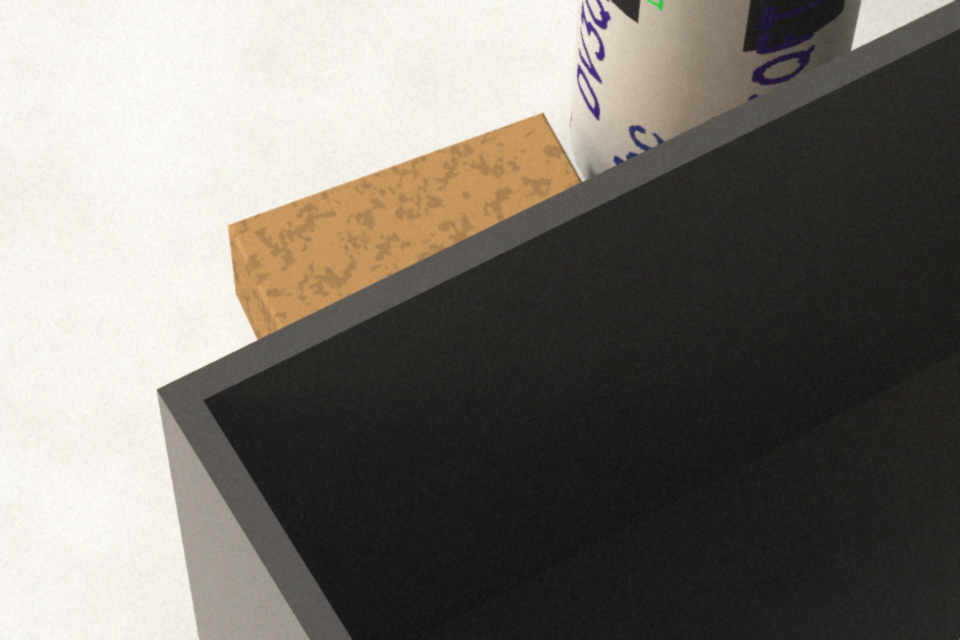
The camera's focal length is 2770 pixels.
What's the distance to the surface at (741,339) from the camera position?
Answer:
480 mm
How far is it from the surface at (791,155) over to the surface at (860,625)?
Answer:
111 mm
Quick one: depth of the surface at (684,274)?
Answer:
448 mm
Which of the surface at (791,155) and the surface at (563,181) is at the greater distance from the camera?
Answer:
the surface at (563,181)
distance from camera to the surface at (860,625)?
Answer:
508 mm
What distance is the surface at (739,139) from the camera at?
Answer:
423 mm
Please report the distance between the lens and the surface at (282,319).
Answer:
514 mm
